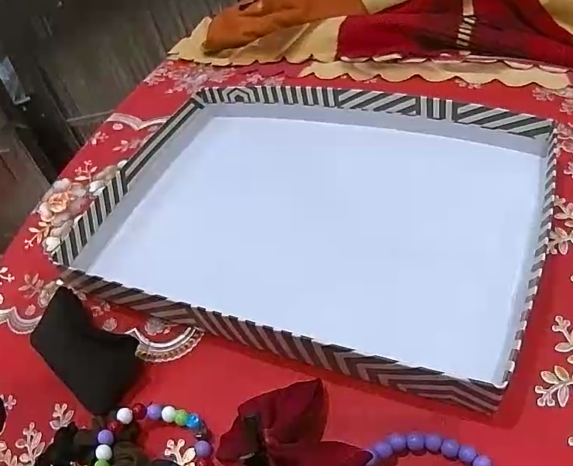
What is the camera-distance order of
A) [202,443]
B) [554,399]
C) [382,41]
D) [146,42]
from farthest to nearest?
[146,42], [382,41], [202,443], [554,399]

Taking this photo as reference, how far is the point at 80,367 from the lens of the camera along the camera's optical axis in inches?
11.14

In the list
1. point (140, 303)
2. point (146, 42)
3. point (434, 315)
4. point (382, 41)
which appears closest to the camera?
point (434, 315)

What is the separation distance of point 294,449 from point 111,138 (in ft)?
1.452

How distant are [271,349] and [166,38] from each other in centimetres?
86.6

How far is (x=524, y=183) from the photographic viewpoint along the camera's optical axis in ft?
1.046

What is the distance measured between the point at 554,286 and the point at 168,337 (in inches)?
9.84

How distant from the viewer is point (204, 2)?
2.792ft

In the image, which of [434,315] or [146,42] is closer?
[434,315]

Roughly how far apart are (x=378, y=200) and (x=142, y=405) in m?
0.209

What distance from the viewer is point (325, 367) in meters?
0.252

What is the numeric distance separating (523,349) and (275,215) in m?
0.198

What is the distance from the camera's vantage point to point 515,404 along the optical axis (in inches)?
8.49

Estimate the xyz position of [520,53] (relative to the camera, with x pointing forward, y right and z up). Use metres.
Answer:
(0.446, 0.236, 0.205)

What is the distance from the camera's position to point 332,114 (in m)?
0.414

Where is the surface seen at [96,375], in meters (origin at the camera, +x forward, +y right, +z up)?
(0.277, -0.124, -0.083)

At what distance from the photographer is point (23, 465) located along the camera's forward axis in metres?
0.269

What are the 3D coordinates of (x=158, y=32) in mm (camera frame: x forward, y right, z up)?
(932, -282, 433)

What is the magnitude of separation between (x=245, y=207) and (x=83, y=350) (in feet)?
0.526

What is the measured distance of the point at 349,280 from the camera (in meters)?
0.296

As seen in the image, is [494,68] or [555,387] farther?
[494,68]

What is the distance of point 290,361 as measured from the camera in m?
0.269

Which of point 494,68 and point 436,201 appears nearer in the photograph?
point 436,201
